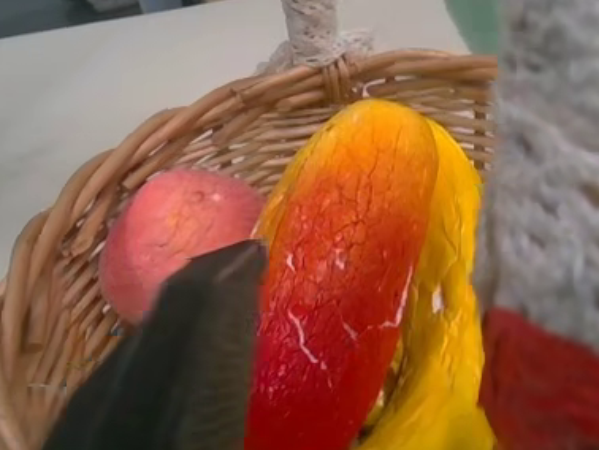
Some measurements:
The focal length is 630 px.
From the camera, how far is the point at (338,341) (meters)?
0.137 m
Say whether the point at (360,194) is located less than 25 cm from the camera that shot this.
yep
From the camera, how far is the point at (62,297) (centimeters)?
19.1 cm
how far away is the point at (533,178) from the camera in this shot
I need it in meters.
0.060 m
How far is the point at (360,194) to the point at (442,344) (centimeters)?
4.1 cm
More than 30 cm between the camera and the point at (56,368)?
nope
